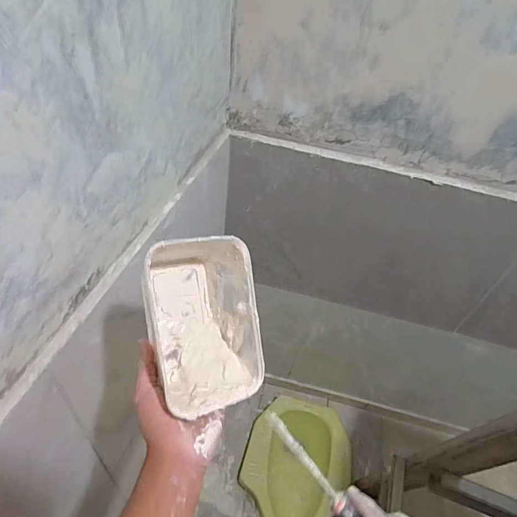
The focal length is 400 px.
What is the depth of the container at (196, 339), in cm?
44.2
